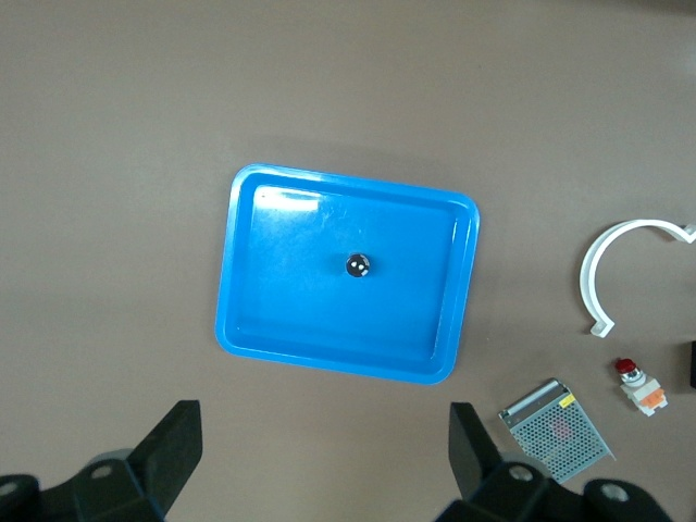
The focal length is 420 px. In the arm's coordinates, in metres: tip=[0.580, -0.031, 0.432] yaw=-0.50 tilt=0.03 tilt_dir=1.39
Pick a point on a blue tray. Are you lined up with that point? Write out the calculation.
Blue tray: pixel (298, 303)
Where the gripper would land: (347, 290)
Gap right in the picture ≈ -0.070 m
Gap up in the picture ≈ -0.019 m
Picture right, in the arm's axes = (cos(yaw), sin(yaw)) = (cos(-0.50), sin(-0.50)) = (0.878, -0.479)
Picture up, in the arm's axes = (-sin(yaw), cos(yaw)) = (0.479, 0.878)
Move = gap right × picture right + gap up × picture up = -0.070 × (0.878, -0.479) + (-0.019) × (0.479, 0.878) = (-0.071, 0.017) m
Target = tip + move = (0.580, -0.031) + (-0.071, 0.017) = (0.509, -0.014) m
Distance to move = √((-0.071)² + 0.017²) = 0.073 m
Lined up (within 0.02 m)? 0.073 ≥ 0.02, so no
